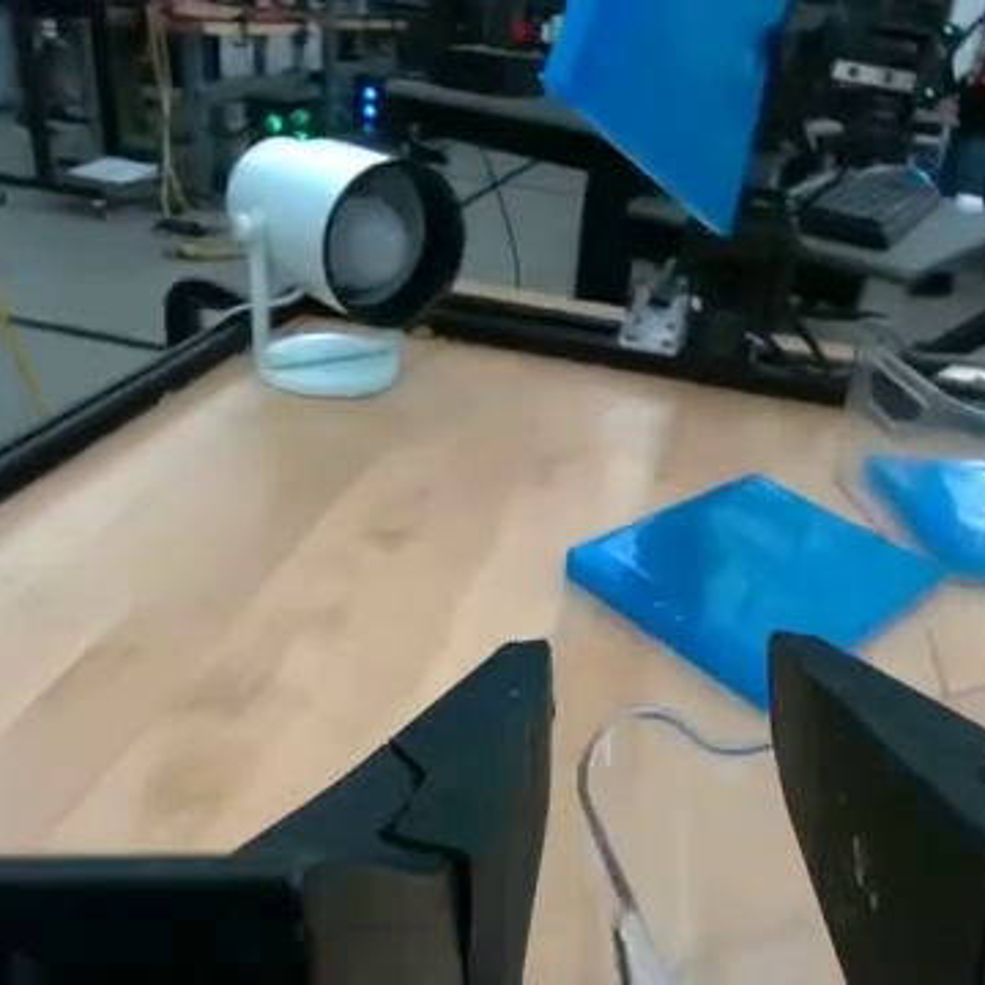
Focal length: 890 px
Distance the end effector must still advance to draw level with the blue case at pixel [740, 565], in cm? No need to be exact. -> 35
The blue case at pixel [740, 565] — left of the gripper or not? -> No
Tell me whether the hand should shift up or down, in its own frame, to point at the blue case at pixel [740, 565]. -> down
